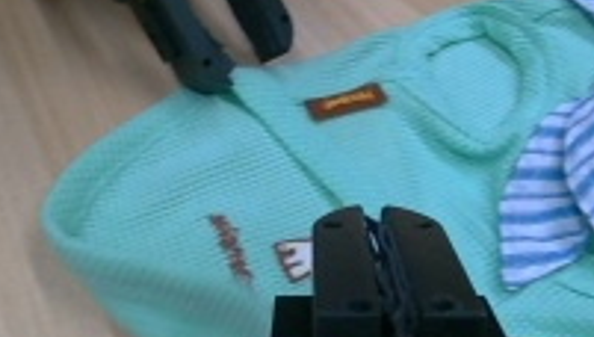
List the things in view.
A teal garment with a brown label, brown embroidery and blue-and-white striped fabric pieces, along with black gripper parts.

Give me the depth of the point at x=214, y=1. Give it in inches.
11.1

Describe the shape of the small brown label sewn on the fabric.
A small, narrow rectangle.

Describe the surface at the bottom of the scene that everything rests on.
It is a light brown surface that looks like wood.

